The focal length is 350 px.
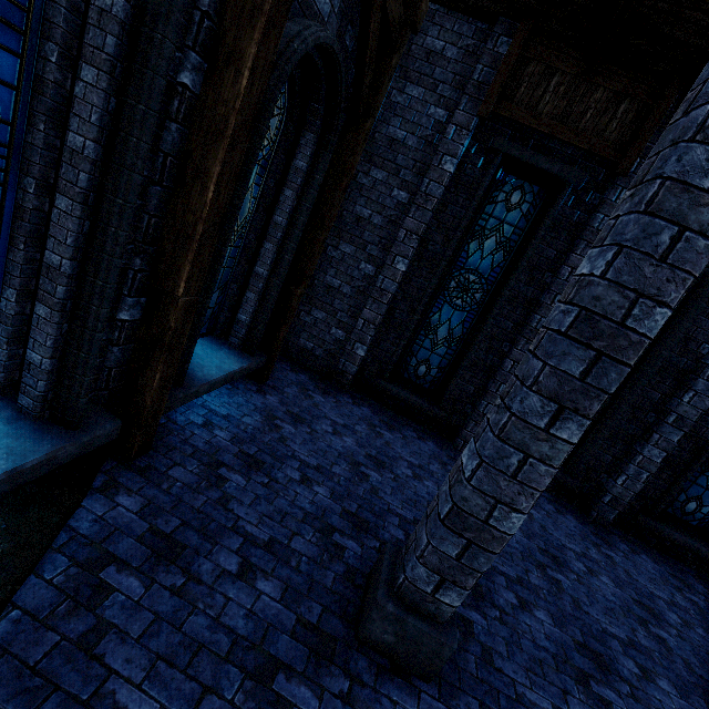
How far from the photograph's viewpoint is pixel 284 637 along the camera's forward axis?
2.79 meters

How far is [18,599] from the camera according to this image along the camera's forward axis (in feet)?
7.59

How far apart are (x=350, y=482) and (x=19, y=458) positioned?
3521 millimetres

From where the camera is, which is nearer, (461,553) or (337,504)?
(461,553)

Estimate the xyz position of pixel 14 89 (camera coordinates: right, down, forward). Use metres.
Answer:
(-2.04, -1.59, 2.13)

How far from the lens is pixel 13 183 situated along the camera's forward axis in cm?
234

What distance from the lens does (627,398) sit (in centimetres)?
679

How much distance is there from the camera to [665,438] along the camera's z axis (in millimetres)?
6598

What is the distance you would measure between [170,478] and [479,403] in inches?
226

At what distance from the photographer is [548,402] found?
7.75 feet

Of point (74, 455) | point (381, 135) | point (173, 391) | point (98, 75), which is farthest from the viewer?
point (381, 135)

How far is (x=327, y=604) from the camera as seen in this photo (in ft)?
10.5

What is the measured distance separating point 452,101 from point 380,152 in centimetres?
148

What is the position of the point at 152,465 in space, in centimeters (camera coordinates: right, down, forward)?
(-214, 118, 374)

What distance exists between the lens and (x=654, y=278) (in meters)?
2.10

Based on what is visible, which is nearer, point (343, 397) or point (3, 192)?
point (3, 192)

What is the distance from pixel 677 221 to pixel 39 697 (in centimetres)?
448

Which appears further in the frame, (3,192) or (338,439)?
(338,439)

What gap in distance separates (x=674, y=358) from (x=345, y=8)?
7662 mm

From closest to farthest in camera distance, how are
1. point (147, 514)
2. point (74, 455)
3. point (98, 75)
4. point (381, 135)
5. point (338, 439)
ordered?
point (98, 75) → point (74, 455) → point (147, 514) → point (338, 439) → point (381, 135)

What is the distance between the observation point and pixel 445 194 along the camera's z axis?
6836 millimetres

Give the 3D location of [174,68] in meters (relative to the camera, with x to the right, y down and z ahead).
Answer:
(-1.30, -2.06, 2.55)

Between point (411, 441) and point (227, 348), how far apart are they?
12.6 feet
